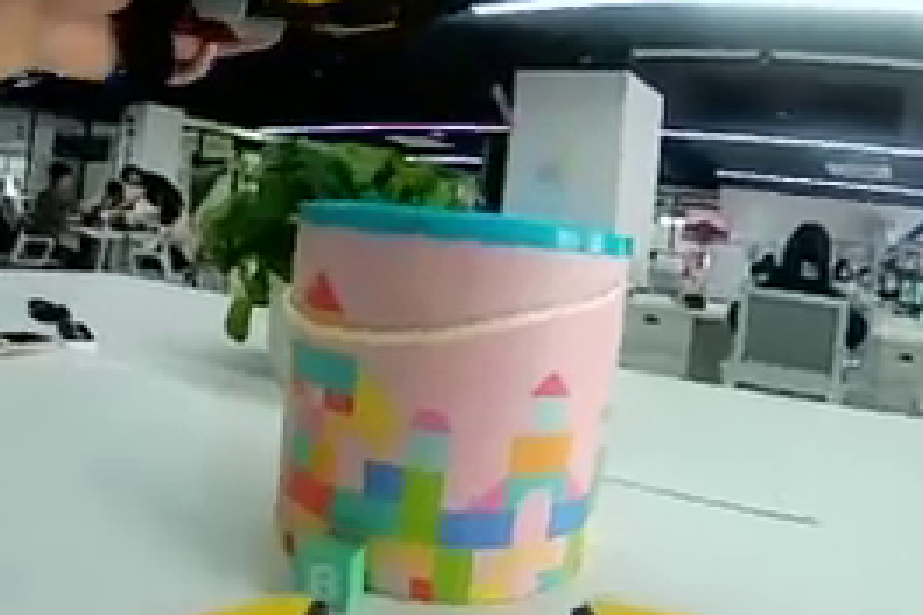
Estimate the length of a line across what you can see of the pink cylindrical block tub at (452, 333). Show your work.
Actual span: about 17.1 cm
Edges: (289, 387), (601, 424)
Span in pixels = sqrt((601 - 289)^2 + (424 - 387)^2) = 314 px
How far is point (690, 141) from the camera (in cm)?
561.1
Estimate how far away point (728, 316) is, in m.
3.031
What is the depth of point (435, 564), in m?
0.360
